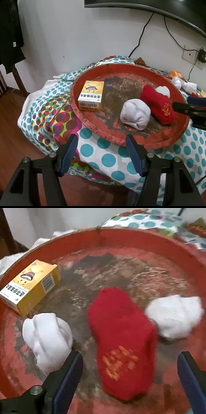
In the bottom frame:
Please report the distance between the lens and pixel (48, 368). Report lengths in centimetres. Roughly 16.2 cm from the viewpoint.
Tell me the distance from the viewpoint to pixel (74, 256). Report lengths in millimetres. Somewhere near 320 mm.
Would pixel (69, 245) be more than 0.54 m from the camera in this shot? No.
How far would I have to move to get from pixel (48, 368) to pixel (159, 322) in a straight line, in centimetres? 12.0 cm
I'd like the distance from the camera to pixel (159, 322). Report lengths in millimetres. It's about 177 mm away.
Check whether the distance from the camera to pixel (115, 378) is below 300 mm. Yes.
